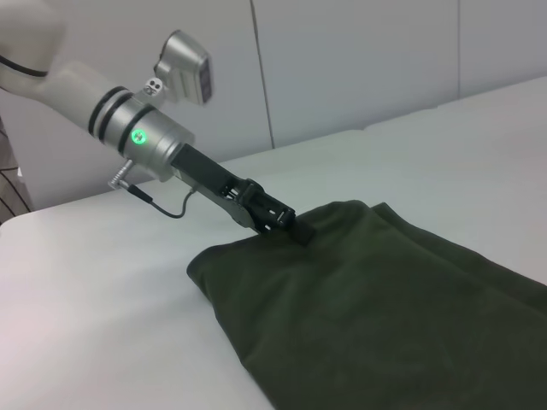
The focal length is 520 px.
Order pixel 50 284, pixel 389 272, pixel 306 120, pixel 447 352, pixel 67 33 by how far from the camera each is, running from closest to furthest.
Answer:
pixel 447 352, pixel 389 272, pixel 50 284, pixel 67 33, pixel 306 120

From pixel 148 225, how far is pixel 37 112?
0.260 metres

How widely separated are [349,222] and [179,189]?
311 mm

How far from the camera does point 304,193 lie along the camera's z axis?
0.696 metres

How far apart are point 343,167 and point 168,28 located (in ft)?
1.090

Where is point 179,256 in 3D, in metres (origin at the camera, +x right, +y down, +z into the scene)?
(-0.113, 0.057, 0.589)

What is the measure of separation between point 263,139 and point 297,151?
7.0cm

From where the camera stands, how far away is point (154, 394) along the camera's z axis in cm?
39.7

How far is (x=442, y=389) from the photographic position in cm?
34.6

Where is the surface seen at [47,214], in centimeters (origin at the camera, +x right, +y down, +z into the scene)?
(-34.0, 1.2, 76.9)

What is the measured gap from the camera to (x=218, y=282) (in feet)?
1.648

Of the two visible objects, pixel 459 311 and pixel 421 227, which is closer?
pixel 459 311

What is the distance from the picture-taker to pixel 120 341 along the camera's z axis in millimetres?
463

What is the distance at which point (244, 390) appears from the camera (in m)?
0.385

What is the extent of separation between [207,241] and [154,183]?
25.5cm

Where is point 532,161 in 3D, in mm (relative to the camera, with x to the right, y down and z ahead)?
(325, -58, 669)

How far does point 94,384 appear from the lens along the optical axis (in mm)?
416

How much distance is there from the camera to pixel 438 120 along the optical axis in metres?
0.898

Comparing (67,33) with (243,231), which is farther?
(67,33)

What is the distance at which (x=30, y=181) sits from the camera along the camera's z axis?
0.807 metres

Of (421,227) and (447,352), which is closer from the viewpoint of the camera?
(447,352)

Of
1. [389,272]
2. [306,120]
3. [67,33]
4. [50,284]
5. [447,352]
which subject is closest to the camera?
[447,352]

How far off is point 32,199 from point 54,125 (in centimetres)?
12.7
